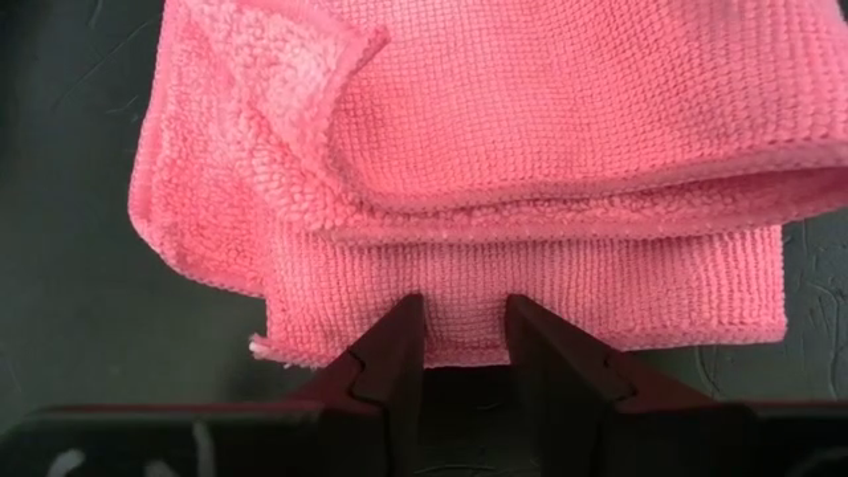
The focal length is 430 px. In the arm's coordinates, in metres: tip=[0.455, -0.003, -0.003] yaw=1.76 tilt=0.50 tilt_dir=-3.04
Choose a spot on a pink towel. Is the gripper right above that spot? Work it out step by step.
Pink towel: pixel (566, 153)
Where the gripper would land: (467, 317)
Error right in the image ≈ 0.019 m
Error up in the image ≈ 0.036 m
Image right, in the arm's axes = (cos(yaw), sin(yaw)) = (cos(1.76), sin(1.76)) = (-0.188, 0.982)
Image up, in the arm's axes = (-sin(yaw), cos(yaw)) = (-0.982, -0.188)
Move = error right × image right + error up × image up = 0.019 × (-0.188, 0.982) + 0.036 × (-0.982, -0.188) = (-0.039, 0.012) m
Target = tip + move = (0.455, -0.003) + (-0.039, 0.012) = (0.416, 0.009) m
Distance to move = √((-0.039)² + 0.012²) = 0.041 m
Lined up (within 0.02 m)? 0.041 ≥ 0.02, so no
